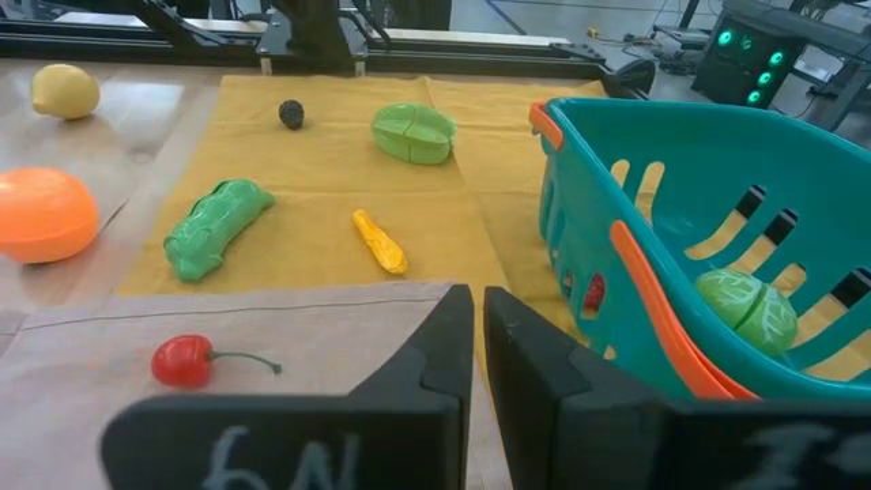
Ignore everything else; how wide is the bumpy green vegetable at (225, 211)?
2.9 cm
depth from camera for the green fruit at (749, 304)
22.9 cm
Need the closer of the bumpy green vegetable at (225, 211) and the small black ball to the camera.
the bumpy green vegetable
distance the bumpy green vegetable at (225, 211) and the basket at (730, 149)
32.9 cm
